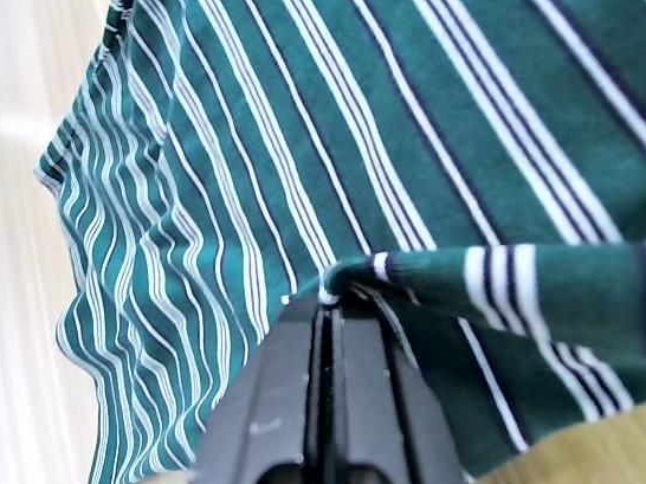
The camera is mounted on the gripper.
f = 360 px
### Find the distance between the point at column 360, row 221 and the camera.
3.9 inches

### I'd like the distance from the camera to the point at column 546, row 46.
3.6 inches

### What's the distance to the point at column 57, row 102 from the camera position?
12.7 inches

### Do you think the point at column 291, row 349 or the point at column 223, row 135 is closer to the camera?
the point at column 291, row 349

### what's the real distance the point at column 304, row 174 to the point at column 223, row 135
1.8 inches

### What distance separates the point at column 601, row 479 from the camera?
3.3 inches

